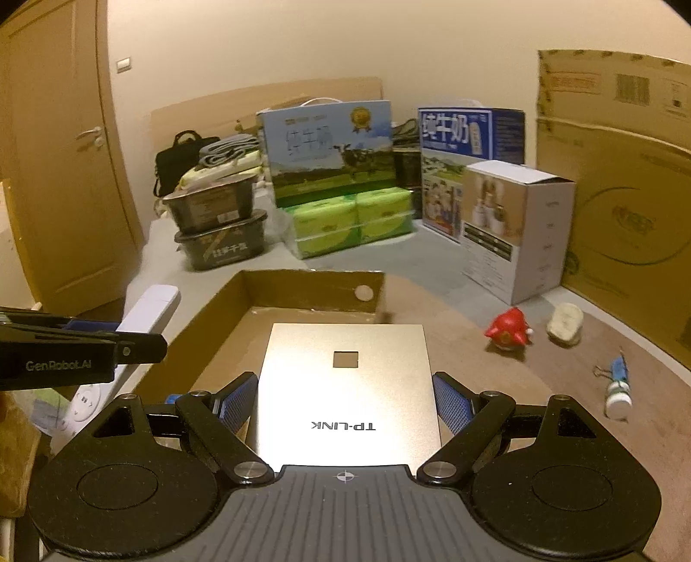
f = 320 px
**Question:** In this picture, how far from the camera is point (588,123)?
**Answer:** Roughly 309 millimeters from the viewpoint.

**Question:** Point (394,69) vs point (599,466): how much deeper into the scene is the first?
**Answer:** Roughly 1445 millimeters farther from the camera.

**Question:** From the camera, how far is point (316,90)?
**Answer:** Roughly 1509 millimeters from the viewpoint.

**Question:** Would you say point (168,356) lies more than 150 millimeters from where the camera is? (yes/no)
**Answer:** yes

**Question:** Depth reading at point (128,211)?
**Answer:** 1432 millimeters from the camera.

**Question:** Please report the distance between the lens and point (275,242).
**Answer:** Its depth is about 722 millimeters.

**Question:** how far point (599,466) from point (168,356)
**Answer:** Estimated: 355 millimeters.

